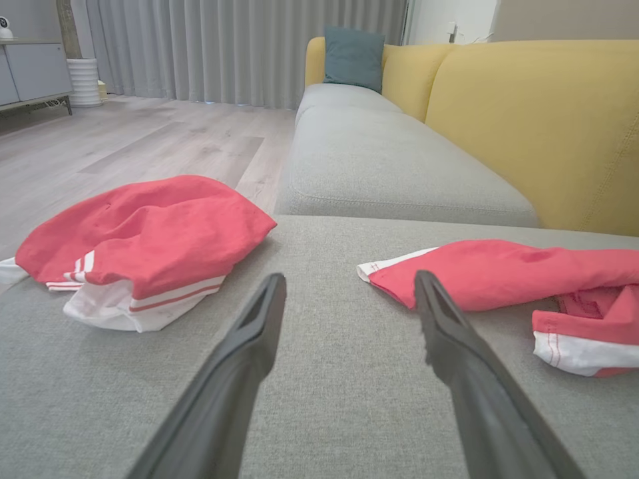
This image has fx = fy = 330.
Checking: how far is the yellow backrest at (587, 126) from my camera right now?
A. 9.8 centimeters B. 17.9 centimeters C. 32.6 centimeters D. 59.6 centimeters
D.
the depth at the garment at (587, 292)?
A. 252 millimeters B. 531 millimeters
A.
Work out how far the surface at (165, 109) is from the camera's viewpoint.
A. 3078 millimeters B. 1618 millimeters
A.
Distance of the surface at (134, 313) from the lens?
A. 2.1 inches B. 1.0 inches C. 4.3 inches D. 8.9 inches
D.
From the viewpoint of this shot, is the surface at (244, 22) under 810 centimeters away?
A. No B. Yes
B.
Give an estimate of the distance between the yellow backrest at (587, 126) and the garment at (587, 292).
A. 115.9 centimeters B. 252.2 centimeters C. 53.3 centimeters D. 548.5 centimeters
C.
